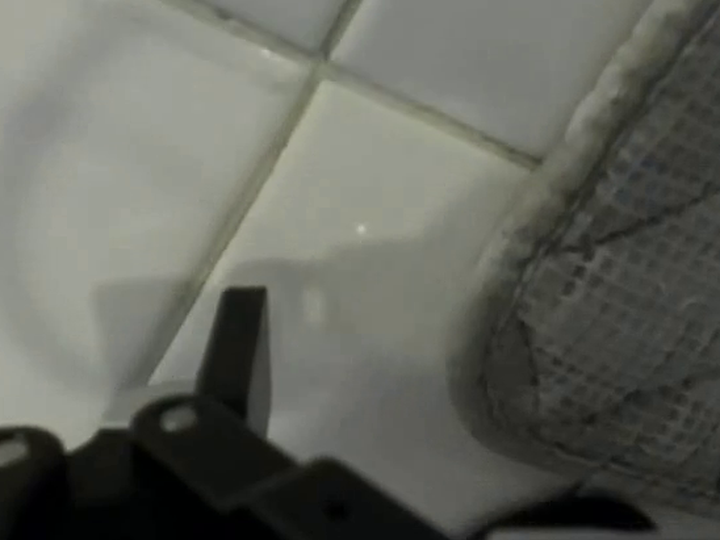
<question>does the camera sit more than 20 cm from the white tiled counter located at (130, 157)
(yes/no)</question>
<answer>No.</answer>
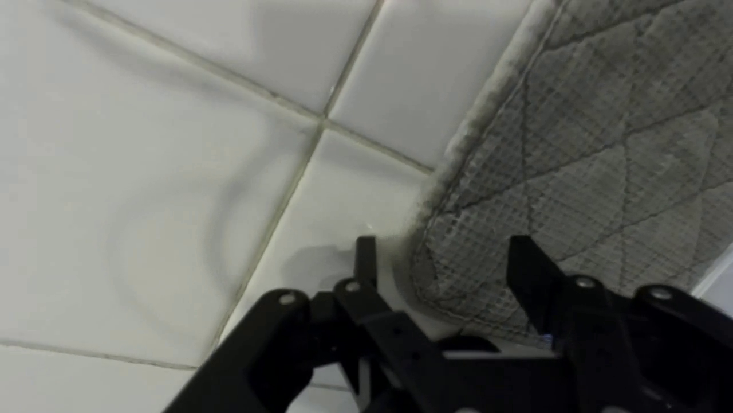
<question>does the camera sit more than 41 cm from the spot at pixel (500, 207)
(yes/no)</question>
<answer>No.</answer>
